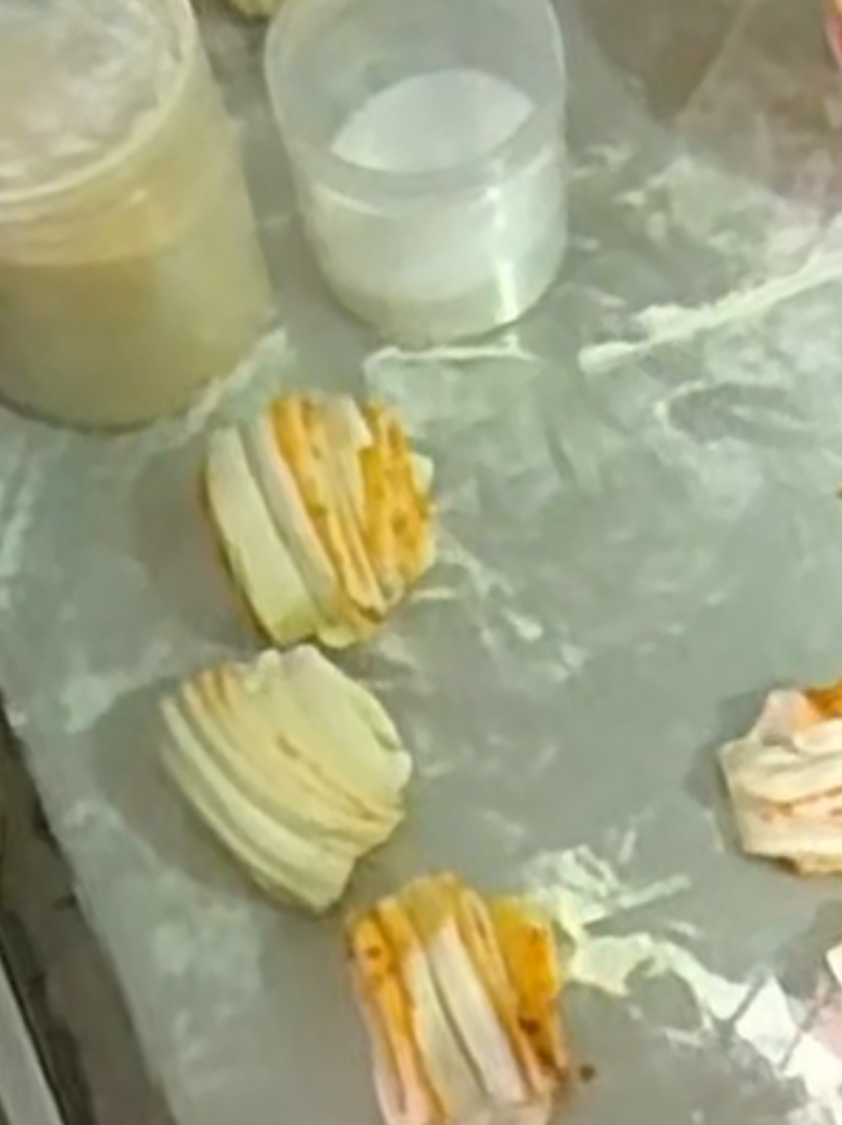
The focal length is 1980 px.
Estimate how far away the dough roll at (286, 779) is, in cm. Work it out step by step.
Edges: (164, 696), (343, 895)
Actual size ~ 7.3 cm
Size in the image = sqrt((343 - 164)**2 + (895 - 696)**2) = 268 px
Distance from the camera = focal length * actual size / size in the image = 1980 * 7.3 / 268 = 53.9 cm
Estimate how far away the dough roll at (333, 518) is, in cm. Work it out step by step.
Edges: (328, 392), (329, 648)
Actual size ~ 7.3 cm
Size in the image = sqrt((329 - 328)**2 + (648 - 392)**2) = 256 px
Distance from the camera = focal length * actual size / size in the image = 1980 * 7.3 / 256 = 56.5 cm
